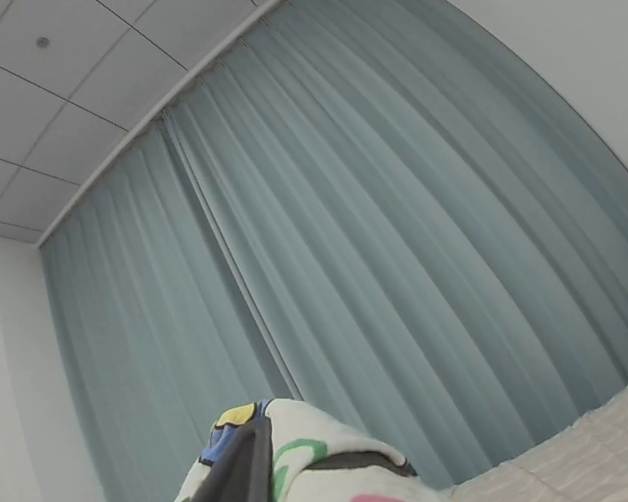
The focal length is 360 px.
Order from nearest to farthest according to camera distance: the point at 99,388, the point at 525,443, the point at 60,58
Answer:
the point at 525,443, the point at 60,58, the point at 99,388

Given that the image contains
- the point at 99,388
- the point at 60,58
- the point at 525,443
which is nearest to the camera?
the point at 525,443

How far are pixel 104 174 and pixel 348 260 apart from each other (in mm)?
1921

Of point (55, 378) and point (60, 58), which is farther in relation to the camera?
point (55, 378)

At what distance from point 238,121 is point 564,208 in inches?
65.00

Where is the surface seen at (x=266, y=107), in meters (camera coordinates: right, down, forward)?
(-0.248, -0.780, 1.894)

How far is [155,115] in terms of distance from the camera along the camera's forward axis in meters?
2.198

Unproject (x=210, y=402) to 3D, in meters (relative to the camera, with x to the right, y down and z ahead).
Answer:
(-0.513, 0.785, 1.755)

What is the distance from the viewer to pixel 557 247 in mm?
1296

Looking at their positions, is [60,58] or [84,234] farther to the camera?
[84,234]

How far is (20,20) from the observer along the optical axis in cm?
123.2

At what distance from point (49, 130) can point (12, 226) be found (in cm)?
100.6

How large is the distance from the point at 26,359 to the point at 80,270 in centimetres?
74.4

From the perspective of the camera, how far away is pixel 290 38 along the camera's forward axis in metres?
1.907

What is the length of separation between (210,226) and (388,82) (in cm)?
117.7

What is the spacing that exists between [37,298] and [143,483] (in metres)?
1.607

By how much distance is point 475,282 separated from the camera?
4.581 ft

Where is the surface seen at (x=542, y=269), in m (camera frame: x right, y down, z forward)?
(0.881, 0.077, 1.307)

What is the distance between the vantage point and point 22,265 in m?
2.338

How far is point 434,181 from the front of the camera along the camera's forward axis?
1.508m

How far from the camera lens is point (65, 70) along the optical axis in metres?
1.603

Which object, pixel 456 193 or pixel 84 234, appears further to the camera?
pixel 84 234

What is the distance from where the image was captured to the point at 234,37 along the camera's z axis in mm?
2018
